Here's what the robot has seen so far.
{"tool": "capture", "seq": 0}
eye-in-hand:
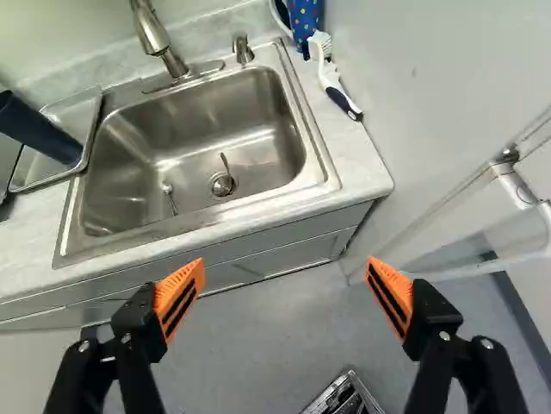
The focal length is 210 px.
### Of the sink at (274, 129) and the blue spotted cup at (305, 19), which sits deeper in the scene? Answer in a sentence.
The sink is farther.

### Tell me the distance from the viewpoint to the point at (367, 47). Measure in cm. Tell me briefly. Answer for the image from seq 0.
Roughly 35.6 cm from the viewpoint.

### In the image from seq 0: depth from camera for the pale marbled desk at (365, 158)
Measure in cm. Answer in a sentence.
It's 41.7 cm away.

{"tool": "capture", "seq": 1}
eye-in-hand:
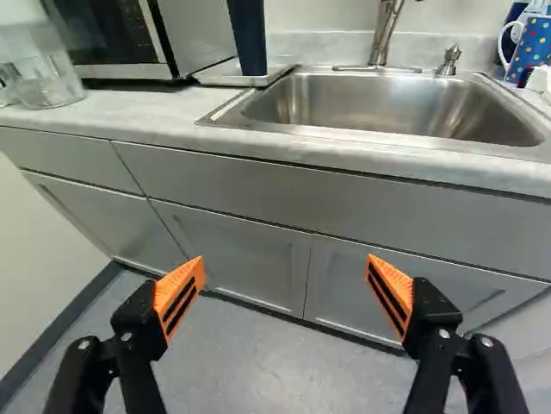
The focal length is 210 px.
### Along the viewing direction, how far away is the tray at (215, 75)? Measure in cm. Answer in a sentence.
I'd estimate 56.3 cm.

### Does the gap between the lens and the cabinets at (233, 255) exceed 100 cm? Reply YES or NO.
NO

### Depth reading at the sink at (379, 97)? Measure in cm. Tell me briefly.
Roughly 64.3 cm from the viewpoint.

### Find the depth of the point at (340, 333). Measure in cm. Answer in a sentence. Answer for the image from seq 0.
The point at (340, 333) sits about 105.3 cm away.

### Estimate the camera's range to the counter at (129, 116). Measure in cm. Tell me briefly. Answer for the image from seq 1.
Depth: 43.8 cm.

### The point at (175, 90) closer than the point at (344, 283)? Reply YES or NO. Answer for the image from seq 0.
YES

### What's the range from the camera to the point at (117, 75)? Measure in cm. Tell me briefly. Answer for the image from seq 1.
Somewhere near 58.4 cm.

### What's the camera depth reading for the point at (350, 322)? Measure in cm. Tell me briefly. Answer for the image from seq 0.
About 106.5 cm from the camera.

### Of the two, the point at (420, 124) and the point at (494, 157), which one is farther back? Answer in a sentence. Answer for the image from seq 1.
I'd go with the point at (420, 124).

